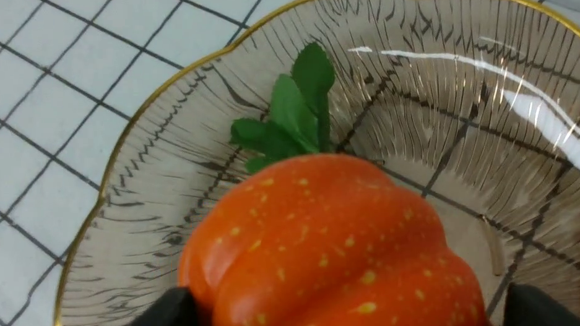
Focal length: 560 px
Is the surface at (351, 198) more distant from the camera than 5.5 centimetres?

yes

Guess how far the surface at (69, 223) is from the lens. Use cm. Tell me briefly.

The camera sees the surface at (69, 223) at a depth of 29.7 centimetres.

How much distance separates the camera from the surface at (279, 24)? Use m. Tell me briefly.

Looking through the camera, the surface at (279, 24) is about 0.266 metres away.

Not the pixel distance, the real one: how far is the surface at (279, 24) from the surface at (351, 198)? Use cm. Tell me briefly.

The distance of the surface at (279, 24) from the surface at (351, 198) is about 18.2 centimetres.

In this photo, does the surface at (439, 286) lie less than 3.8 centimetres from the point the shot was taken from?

no

